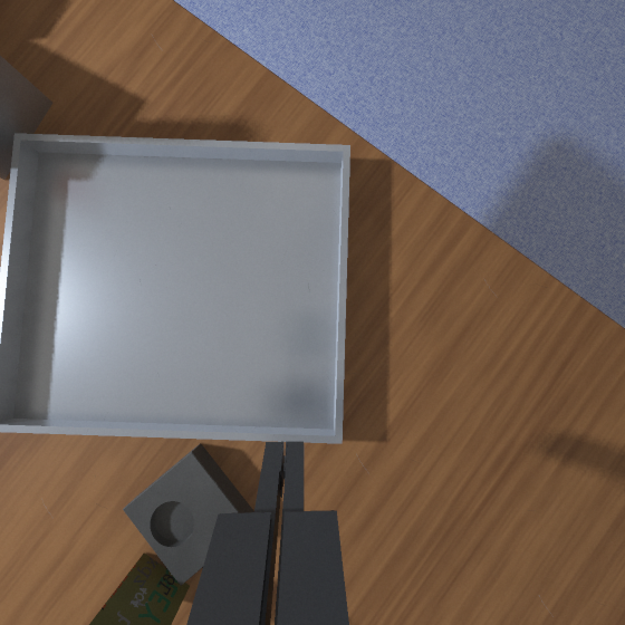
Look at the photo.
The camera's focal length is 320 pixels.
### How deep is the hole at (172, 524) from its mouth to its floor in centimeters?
0.6

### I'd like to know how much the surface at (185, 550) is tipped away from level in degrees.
1

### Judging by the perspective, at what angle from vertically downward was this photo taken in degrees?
4

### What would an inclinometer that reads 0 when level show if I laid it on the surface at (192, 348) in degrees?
0

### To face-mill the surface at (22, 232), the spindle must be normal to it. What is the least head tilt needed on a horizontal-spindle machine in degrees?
0

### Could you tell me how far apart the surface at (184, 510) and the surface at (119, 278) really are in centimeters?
17.5

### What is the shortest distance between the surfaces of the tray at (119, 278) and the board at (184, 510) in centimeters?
0.9

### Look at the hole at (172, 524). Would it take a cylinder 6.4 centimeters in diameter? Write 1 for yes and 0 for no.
0

